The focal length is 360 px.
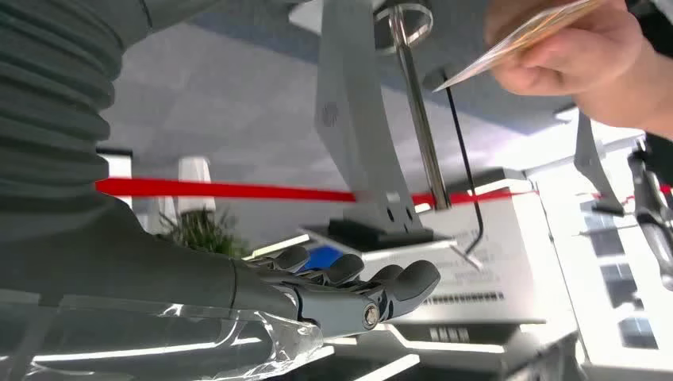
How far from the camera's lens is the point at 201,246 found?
9.703 ft

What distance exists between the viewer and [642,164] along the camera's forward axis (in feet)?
5.276
